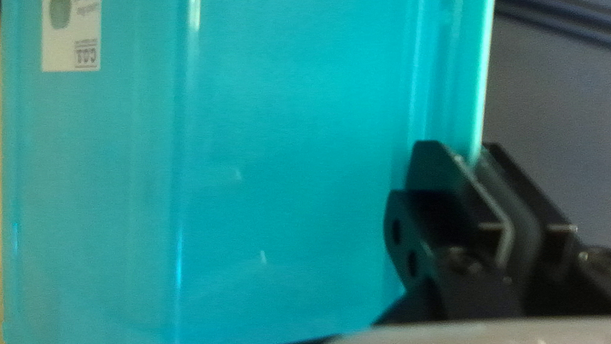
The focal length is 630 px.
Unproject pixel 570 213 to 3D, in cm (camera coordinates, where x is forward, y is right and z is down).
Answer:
(81.2, 30.9, 4.9)

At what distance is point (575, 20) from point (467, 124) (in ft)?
2.40

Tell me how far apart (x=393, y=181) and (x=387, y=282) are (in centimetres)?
2.6

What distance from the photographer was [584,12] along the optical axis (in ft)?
2.67

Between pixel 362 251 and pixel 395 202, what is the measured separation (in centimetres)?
1.6

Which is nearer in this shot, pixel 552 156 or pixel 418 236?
pixel 418 236

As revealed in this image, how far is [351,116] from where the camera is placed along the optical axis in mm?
164

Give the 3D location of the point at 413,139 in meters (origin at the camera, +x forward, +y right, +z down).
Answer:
(0.168, 0.027, -0.008)

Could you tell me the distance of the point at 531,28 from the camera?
0.82 m

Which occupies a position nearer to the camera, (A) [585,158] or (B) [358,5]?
(B) [358,5]

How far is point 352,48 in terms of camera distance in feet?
0.53

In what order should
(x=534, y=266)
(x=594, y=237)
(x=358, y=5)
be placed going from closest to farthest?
(x=534, y=266) → (x=358, y=5) → (x=594, y=237)

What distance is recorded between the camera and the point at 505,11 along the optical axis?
0.83 metres

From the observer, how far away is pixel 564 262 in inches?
5.19

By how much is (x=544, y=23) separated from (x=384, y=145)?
72.6 centimetres

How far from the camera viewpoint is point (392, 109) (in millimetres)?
167

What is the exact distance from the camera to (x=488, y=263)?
0.424ft
